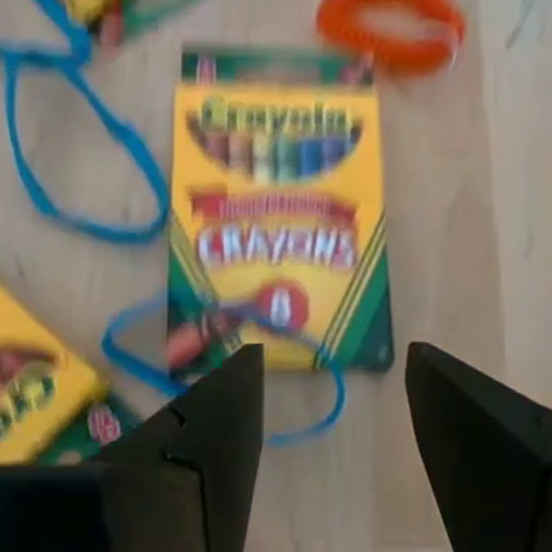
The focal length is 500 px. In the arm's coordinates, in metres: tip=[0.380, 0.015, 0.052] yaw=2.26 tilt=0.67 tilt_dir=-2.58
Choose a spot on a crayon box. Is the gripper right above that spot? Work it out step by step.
Crayon box: pixel (278, 221)
Spot straight below the gripper: (302, 385)
Gap right in the picture ≈ -0.010 m
Gap up in the picture ≈ 0.051 m
Picture right, in the arm's axes = (cos(yaw), sin(yaw)) = (cos(2.26), sin(2.26)) = (-0.636, 0.772)
Picture up, in the arm's axes = (-sin(yaw), cos(yaw)) = (-0.772, -0.636)
Move = gap right × picture right + gap up × picture up = -0.010 × (-0.636, 0.772) + 0.051 × (-0.772, -0.636) = (-0.033, -0.040) m
Target = tip + move = (0.380, 0.015) + (-0.033, -0.040) = (0.347, -0.025) m
Distance to move = √((-0.033)² + (-0.040)²) = 0.052 m
Lined up (within 0.02 m)? 0.052 ≥ 0.02, so no
